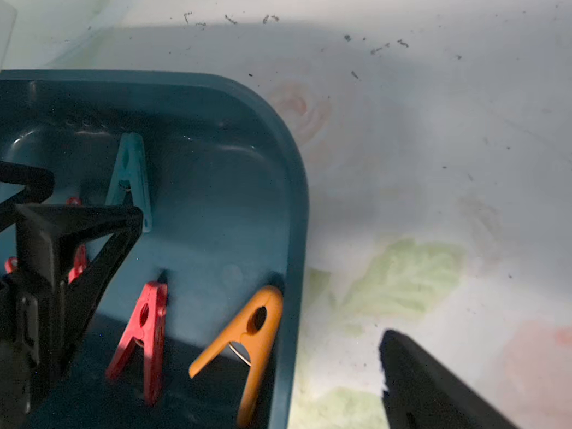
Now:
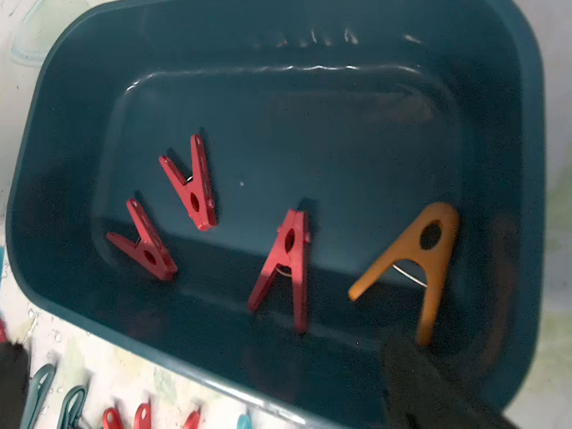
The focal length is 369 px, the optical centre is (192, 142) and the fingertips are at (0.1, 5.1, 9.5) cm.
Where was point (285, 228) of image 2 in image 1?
[141, 302]
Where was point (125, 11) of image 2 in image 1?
[11, 82]
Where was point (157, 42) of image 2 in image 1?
[43, 104]
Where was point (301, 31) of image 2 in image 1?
[162, 112]
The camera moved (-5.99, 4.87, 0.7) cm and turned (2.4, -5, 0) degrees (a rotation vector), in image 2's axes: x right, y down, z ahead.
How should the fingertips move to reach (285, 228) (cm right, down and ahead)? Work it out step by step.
Same point in image 1: (141, 302)
Lens distortion: small
With the camera's turn undone = (141, 302) rotated by (-2.4, 5, 0) degrees = (173, 319)
Disparity in x = 173 - 285 = -112 px
Pixels from centre = 173 - 192 = -19 px
Depth = (focal length × move right - pixels from centre × move ahead) / disparity = (369 × (-5.99) - (-19) × 0.7) / (-112) = (-2210.31 - (-13.3)) / (-112) = -2197.01 / (-112) = 19.6 cm
Right of the camera ≈ 4.9 cm
Down from the camera ≈ 4.2 cm
Offset = (right, down, depth) - fingertips = (4.9, 4.2, 19.6) - (0.1, 5.1, 9.5) = (4.8, -0.9, 10.1) cm
Would the fingertips close on that exact spot? no
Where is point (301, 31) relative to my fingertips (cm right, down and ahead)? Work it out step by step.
Same point in image 1: (162, 112)
Lens distortion: small
With the camera's turn undone = (162, 112) rotated by (-2.4, 5, 0) degrees = (194, 128)
Disparity in x = 194 - 301 = -107 px
Pixels from centre = 194 - 192 = 2 px
Depth = (focal length × move right - pixels from centre × move ahead) / disparity = (369 × (-5.99) - 2 × 0.7) / (-107) = (-2210.31 - 1.4) / (-107) = -2211.71 / (-107) = 20.7 cm
Right of the camera ≈ 6.1 cm
Down from the camera ≈ -5.8 cm
Offset = (right, down, depth) - fingertips = (6.1, -5.8, 20.7) - (0.1, 5.1, 9.5) = (6.0, -10.9, 11.2) cm
Would the fingertips close on that exact spot? no
